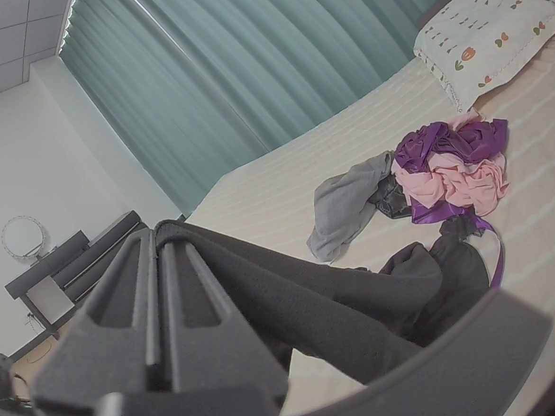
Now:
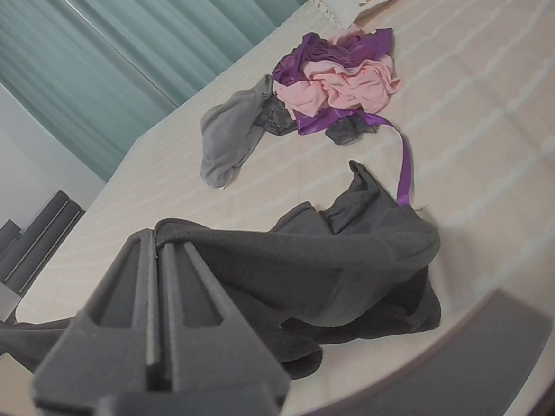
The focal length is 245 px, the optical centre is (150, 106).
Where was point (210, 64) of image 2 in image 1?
[308, 110]
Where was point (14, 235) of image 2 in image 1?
[82, 246]
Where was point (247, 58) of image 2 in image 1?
[352, 113]
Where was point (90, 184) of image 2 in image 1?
[164, 209]
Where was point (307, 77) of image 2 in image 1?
[430, 170]
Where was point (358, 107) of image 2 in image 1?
[470, 207]
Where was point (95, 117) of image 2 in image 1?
[180, 146]
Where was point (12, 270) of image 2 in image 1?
[73, 279]
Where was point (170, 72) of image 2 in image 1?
[264, 113]
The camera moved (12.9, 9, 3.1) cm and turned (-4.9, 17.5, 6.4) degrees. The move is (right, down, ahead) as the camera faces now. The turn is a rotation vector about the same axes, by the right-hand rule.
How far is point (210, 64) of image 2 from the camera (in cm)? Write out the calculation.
Same point in image 1: (308, 110)
Lens distortion: too large to triangulate
Depth by eye ~ 175.4 cm
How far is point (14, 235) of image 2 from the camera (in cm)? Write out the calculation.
Same point in image 1: (82, 246)
Lens distortion: too large to triangulate
Depth by eye ~ 214.3 cm
